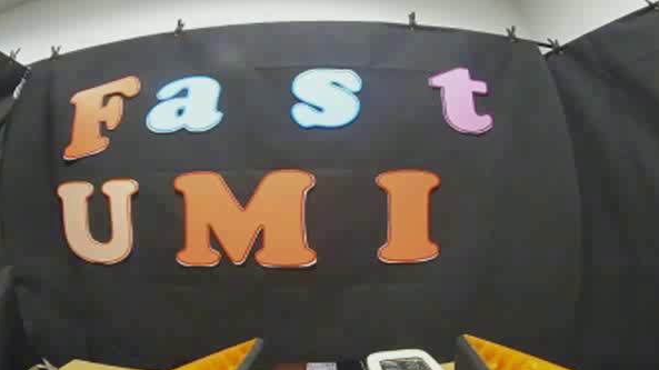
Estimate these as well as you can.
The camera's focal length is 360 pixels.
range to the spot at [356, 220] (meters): 0.998
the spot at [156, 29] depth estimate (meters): 1.330
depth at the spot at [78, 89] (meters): 1.044
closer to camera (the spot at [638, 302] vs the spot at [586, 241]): spot at [638, 302]
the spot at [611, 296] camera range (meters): 0.807
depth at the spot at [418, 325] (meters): 0.943
